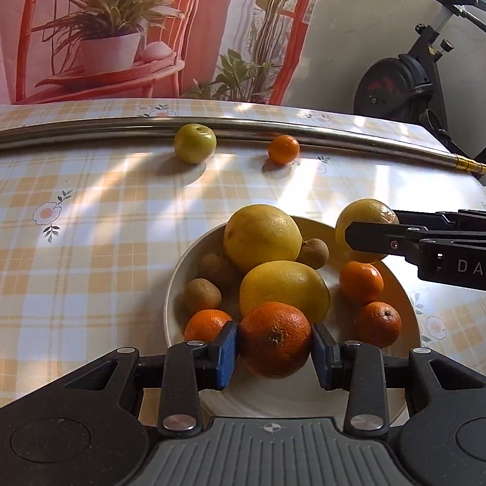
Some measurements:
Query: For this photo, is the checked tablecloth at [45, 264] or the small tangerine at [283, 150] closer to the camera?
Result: checked tablecloth
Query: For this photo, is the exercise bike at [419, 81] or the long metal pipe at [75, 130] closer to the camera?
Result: long metal pipe
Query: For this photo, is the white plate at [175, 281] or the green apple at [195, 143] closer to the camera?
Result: white plate
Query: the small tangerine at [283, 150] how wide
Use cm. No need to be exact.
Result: 4
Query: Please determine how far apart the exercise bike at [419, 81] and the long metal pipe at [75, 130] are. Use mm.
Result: 1223
